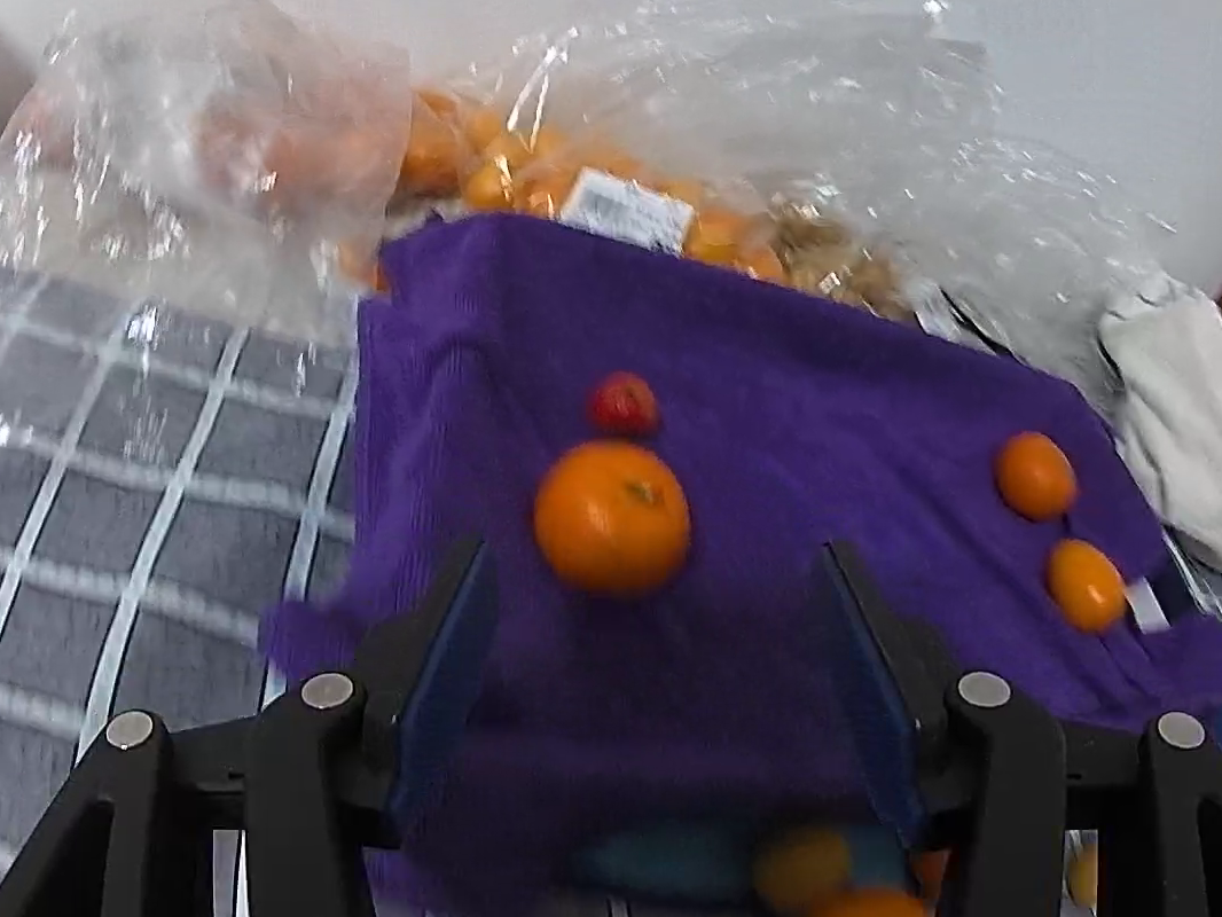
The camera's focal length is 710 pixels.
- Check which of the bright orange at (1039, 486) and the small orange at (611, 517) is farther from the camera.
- The bright orange is further away.
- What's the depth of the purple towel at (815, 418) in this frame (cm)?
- Depth: 29 cm.
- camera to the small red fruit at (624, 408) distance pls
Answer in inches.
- 9 in from the camera.
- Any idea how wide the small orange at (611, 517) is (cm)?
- Best guess: 4 cm.
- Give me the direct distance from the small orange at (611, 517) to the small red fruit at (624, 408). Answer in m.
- 0.06 m
